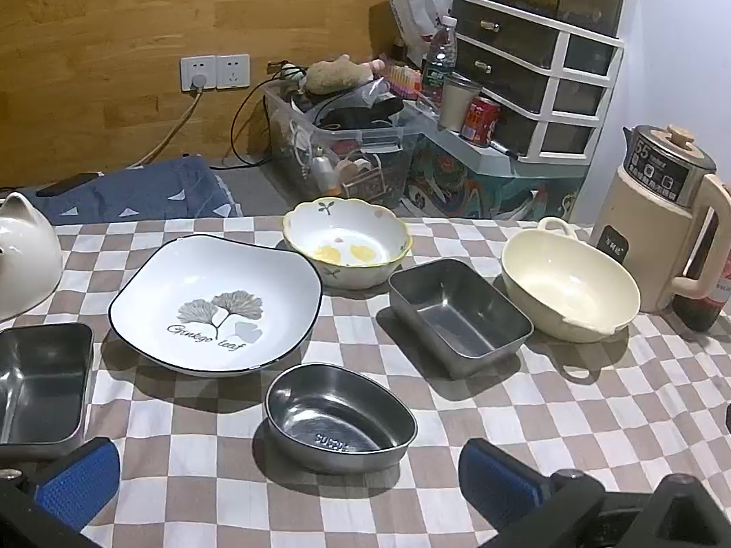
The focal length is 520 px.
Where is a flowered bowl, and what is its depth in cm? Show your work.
Location: (212, 306)
Edges: (122, 289), (311, 327)
Span in pixels = √((311 - 122)² + (327 - 289)²) = 193 px
True span ≈ 18.8 cm
Depth = focal length · true span / span in pixels = 520 · 18.8 / 193 = 50.7 cm
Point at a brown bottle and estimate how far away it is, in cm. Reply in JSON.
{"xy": [697, 312], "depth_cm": 51.4}
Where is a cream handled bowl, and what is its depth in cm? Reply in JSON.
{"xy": [575, 294], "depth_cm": 56.3}
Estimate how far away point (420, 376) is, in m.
0.463
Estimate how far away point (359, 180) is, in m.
1.038
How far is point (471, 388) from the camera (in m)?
0.454
